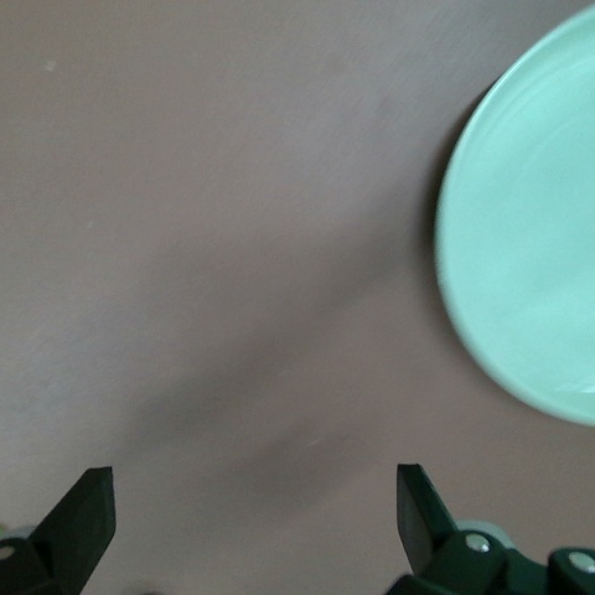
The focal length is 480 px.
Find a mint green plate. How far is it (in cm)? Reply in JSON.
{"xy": [558, 234], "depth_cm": 24.1}
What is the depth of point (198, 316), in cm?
26.4
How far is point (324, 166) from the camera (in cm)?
24.5
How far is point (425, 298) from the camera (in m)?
0.255
